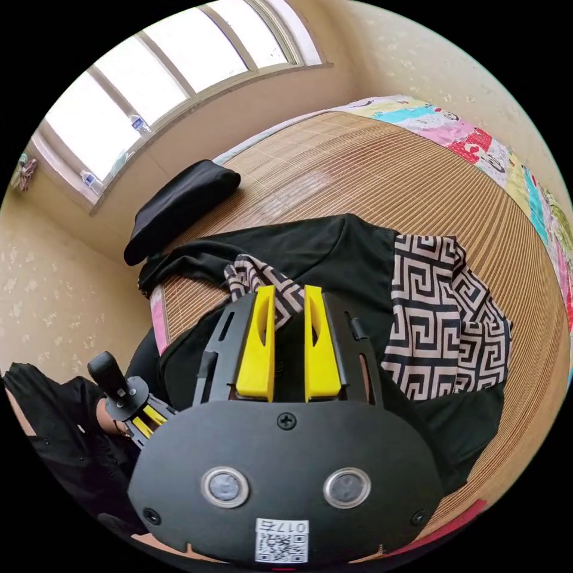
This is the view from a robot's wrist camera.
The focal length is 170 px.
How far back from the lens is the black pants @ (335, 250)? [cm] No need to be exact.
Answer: Roughly 19cm.
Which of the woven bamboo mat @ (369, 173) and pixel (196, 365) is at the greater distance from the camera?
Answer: The woven bamboo mat @ (369, 173).
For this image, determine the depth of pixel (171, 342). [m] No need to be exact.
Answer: Roughly 0.21m.
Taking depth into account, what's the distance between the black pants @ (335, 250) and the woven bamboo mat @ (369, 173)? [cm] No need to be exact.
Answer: Roughly 20cm.
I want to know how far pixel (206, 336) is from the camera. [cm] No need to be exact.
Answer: Roughly 20cm.
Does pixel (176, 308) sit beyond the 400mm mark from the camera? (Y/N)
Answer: N.
